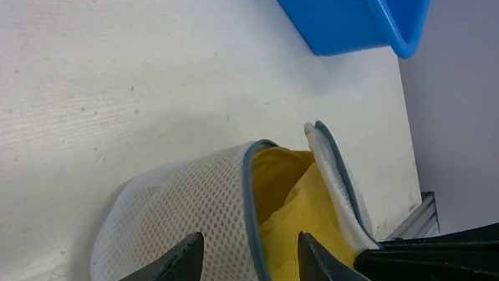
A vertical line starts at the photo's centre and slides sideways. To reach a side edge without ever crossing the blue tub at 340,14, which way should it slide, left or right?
left

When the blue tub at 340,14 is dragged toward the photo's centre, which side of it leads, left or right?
left

